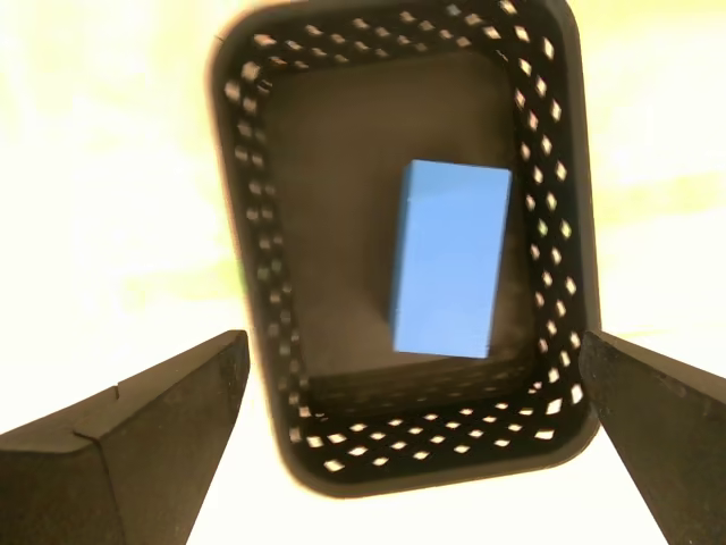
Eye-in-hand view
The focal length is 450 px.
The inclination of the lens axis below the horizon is 81 degrees.
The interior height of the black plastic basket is 0.05 m.
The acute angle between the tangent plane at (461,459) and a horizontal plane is 86 degrees.
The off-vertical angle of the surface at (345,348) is 90 degrees.
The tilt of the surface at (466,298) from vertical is 89 degrees.
